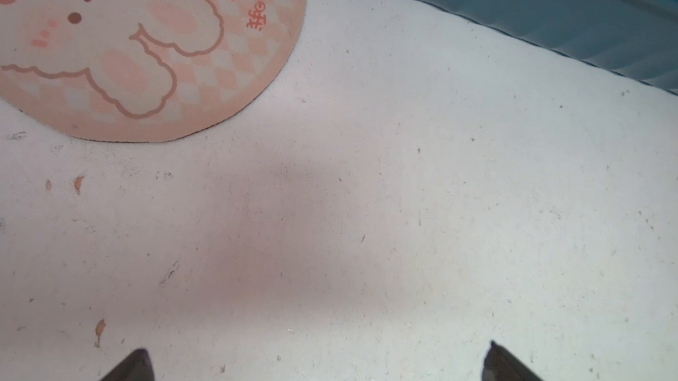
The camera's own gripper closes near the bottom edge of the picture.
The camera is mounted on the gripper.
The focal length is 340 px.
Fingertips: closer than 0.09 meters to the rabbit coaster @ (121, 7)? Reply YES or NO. NO.
